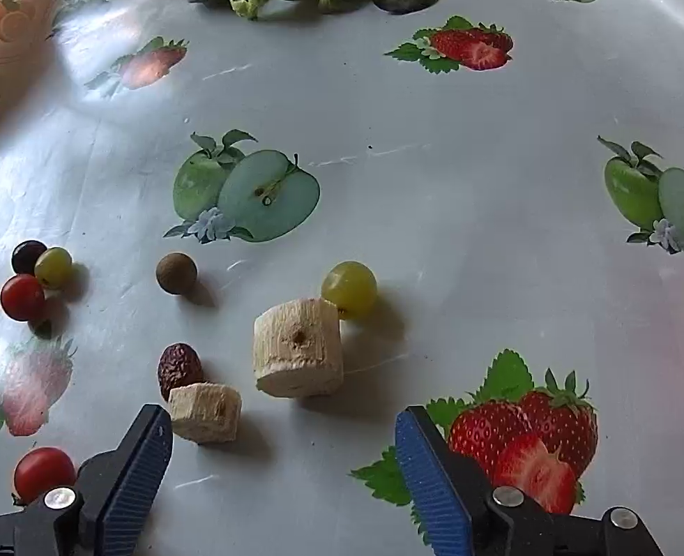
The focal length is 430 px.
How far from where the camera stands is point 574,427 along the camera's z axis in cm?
14.4

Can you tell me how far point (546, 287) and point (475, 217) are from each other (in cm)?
5.0

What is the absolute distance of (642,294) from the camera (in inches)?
6.64

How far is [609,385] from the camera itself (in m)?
0.15

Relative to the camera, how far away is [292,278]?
0.682 ft

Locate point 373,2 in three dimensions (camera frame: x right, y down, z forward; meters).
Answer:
(0.034, -0.231, 0.308)

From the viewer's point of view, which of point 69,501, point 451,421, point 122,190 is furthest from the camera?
point 122,190

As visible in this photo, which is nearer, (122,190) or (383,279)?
(383,279)

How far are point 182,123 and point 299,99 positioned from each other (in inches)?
3.25

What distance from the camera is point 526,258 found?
7.48 inches

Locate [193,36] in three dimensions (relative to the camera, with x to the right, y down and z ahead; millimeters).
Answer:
(-120, -211, 313)

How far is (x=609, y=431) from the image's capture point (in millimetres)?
139

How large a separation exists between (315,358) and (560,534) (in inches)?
3.89

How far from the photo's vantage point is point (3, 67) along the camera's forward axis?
348 millimetres

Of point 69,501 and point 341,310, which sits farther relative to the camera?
point 341,310

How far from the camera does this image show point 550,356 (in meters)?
0.16

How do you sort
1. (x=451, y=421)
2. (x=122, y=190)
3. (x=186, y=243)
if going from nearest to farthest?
(x=451, y=421)
(x=186, y=243)
(x=122, y=190)

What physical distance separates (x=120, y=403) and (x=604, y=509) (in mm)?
220

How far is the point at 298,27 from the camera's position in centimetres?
30.4

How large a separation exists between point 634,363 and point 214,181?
24.2cm

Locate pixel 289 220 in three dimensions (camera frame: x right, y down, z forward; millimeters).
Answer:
(-27, -31, 226)

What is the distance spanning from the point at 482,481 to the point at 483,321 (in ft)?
0.34

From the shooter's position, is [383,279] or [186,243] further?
[186,243]
